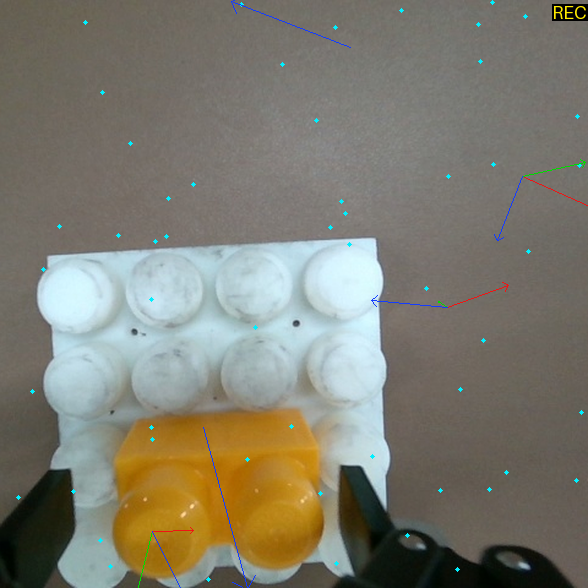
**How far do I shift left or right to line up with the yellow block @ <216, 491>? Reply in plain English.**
For the yellow block @ <216, 491>: 0.004 m right.

